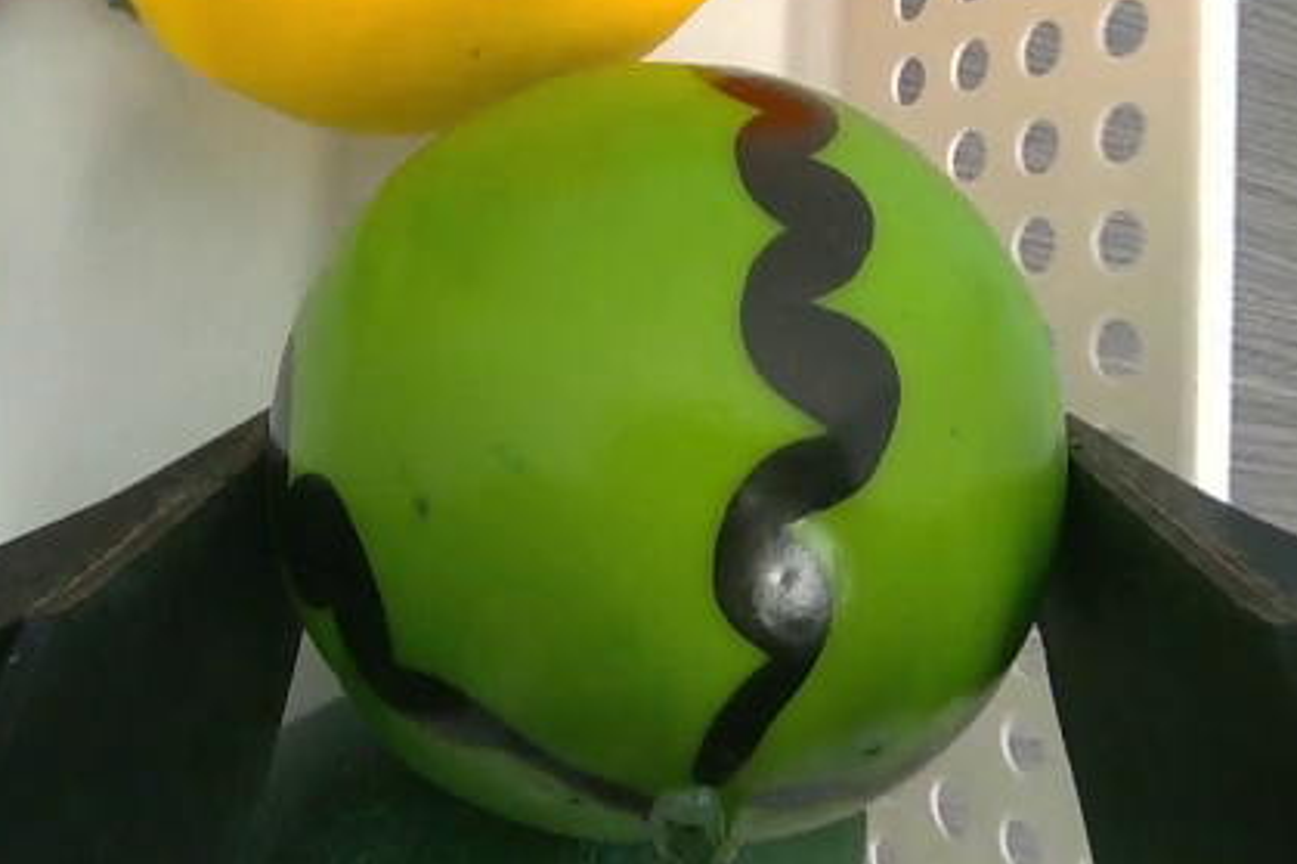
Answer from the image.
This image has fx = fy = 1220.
The green fruit seen at column 673, row 432 width in meters? Just about 0.072 m.
Find the depth of the green fruit seen at column 673, row 432. Answer in meters. The depth is 0.094 m.
